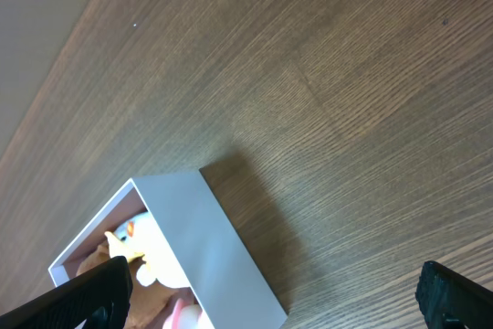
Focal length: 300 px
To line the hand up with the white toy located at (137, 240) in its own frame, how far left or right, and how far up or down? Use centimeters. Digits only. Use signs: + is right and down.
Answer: -14.9, 13.0
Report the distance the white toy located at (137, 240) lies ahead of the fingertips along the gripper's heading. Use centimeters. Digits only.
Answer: 17.3
